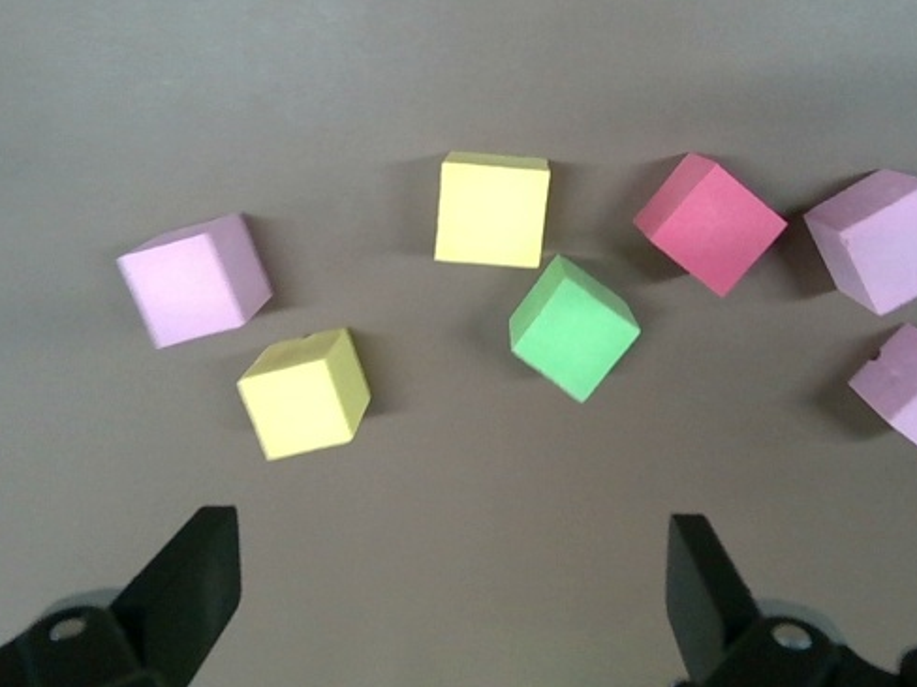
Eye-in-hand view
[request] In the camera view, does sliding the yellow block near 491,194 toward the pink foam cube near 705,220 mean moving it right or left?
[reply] right
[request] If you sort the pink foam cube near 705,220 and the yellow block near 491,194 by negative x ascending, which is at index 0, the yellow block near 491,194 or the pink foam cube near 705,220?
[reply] the pink foam cube
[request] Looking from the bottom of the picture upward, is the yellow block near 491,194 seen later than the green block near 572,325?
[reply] yes
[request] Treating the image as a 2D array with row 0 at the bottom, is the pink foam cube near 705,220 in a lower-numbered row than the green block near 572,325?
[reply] no
